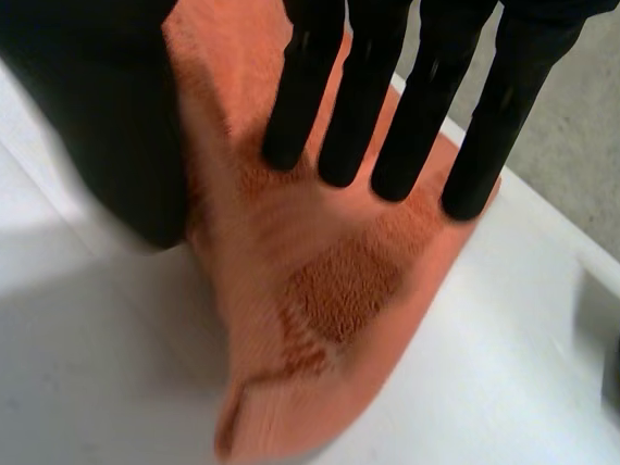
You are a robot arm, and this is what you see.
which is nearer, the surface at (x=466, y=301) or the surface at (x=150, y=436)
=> the surface at (x=150, y=436)
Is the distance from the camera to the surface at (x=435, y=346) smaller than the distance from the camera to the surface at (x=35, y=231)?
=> no
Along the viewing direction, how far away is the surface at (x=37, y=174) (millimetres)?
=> 158 millimeters
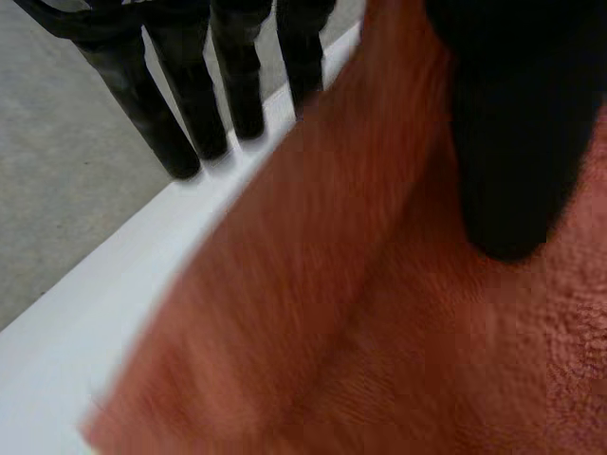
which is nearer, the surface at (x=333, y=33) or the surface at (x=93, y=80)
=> the surface at (x=93, y=80)
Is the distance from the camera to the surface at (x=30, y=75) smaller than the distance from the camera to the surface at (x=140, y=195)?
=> yes
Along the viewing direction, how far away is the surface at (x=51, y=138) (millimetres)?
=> 433 millimeters
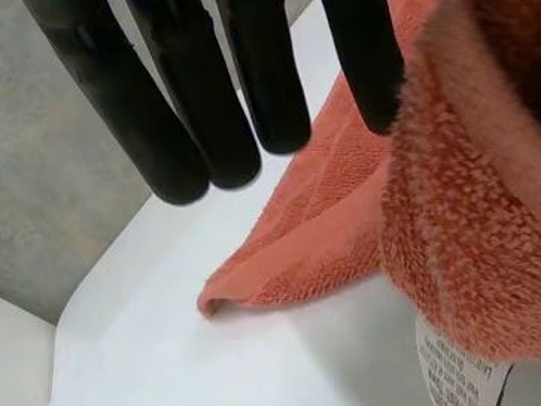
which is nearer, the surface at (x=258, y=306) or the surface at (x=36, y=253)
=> the surface at (x=258, y=306)
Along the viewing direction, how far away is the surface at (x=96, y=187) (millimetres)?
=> 606 millimeters
